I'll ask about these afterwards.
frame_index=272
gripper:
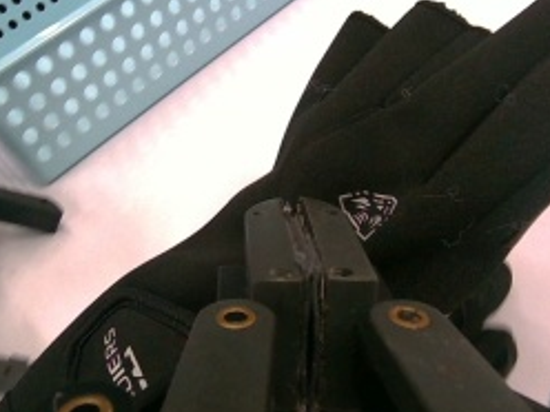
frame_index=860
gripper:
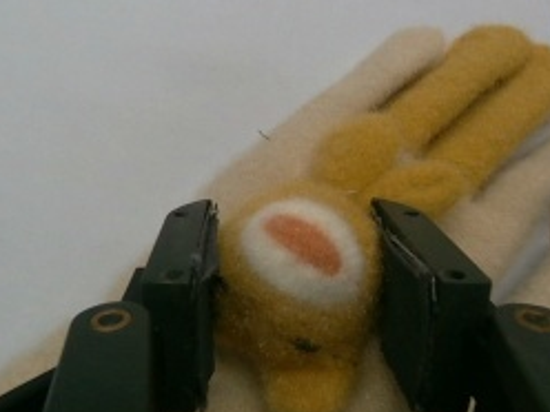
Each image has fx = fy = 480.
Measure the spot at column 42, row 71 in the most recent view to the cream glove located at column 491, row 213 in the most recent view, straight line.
Somewhere around 14.0 cm.
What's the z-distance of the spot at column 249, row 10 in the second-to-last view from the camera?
Roughly 35.3 cm from the viewpoint.
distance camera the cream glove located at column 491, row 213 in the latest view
11.1 cm or so.
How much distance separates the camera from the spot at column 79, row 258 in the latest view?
Roughly 12.7 cm.
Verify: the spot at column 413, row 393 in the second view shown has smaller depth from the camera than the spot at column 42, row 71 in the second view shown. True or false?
true
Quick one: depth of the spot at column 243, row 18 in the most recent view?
The spot at column 243, row 18 in the most recent view sits about 17.2 cm away.
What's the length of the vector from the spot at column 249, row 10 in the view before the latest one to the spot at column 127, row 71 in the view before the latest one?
The distance is about 10.7 cm.
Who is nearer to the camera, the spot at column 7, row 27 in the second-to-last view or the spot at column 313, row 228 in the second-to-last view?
The spot at column 313, row 228 in the second-to-last view, it seems.
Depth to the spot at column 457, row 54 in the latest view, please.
The spot at column 457, row 54 in the latest view sits about 12.6 cm away.
